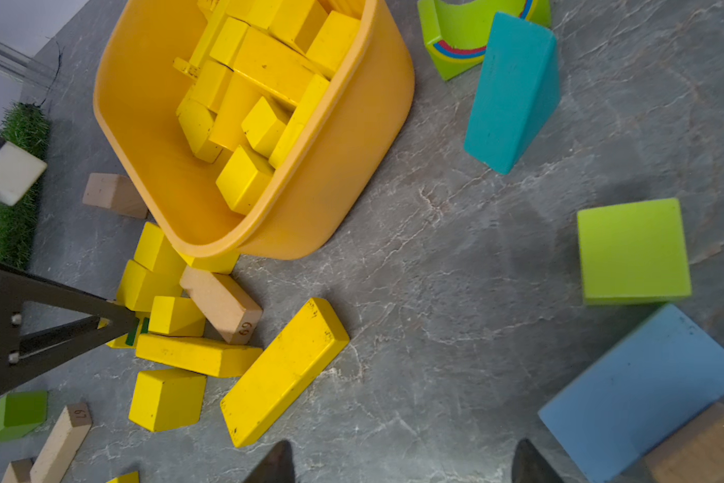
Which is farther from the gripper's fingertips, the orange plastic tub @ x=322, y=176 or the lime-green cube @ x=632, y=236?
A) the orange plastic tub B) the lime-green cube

A) the orange plastic tub

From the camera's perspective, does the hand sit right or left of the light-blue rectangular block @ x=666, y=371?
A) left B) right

A) left

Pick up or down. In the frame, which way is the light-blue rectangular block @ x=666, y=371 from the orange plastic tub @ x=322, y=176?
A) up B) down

B) down

